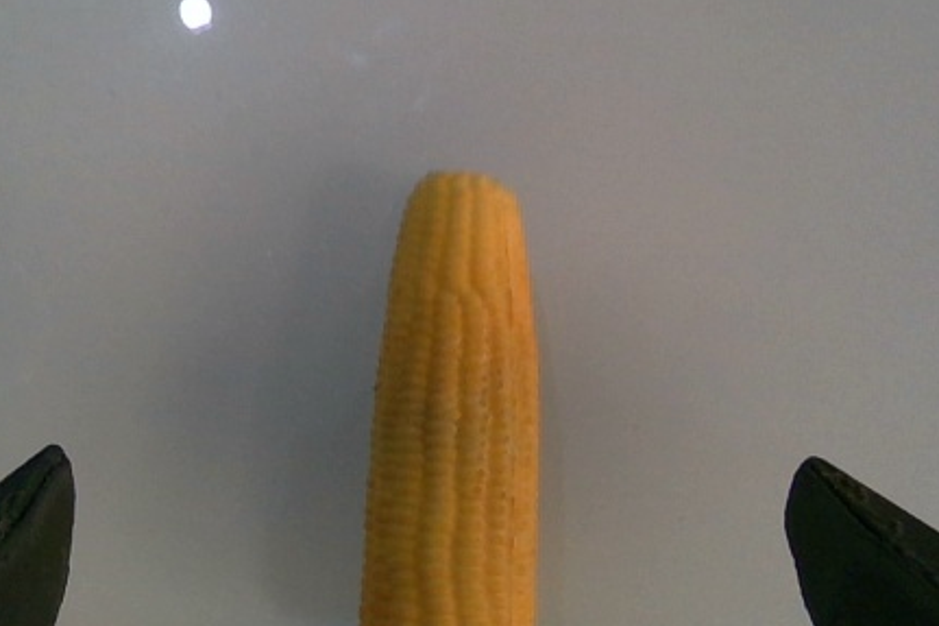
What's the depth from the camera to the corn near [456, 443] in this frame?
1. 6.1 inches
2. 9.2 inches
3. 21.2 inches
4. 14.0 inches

2.

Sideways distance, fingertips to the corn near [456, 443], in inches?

0.7 inches to the right

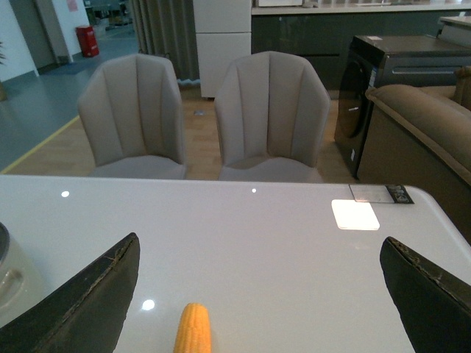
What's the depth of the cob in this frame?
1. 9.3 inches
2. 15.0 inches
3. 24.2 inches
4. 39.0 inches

2.

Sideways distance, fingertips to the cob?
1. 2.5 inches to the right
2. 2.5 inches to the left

2.

